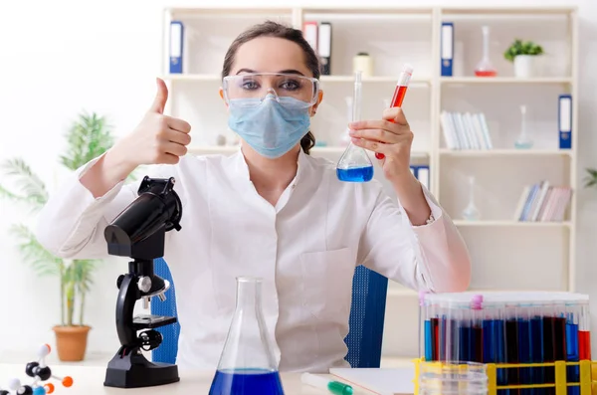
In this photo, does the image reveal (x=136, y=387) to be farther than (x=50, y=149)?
No

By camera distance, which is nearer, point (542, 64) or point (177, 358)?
point (177, 358)

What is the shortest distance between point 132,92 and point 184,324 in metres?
3.33

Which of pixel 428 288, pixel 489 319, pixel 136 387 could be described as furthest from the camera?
pixel 428 288

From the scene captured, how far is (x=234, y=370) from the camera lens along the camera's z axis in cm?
107

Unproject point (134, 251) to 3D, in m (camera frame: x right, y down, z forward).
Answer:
(-0.28, 0.09, 1.33)

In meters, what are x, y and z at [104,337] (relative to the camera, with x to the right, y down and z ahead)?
(-1.22, 0.88, 4.92)

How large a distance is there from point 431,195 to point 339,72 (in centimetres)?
333

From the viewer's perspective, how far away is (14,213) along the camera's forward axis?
4.93 meters

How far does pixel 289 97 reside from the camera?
1862 millimetres

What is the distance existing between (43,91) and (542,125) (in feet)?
10.3

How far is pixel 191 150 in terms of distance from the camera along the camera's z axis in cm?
471

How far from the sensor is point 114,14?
4.96 metres

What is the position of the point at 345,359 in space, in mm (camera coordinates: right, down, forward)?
(117, 402, 1940)

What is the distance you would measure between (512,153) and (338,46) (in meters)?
1.26

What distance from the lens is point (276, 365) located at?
111 cm

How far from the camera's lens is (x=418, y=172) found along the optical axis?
4.60 m

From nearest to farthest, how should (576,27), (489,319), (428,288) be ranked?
(489,319), (428,288), (576,27)

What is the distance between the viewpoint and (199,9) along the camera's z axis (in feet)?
15.5

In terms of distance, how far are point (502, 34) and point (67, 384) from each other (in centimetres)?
416

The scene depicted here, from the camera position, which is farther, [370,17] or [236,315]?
[370,17]

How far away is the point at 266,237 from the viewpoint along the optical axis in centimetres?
184

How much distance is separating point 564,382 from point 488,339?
5.2 inches
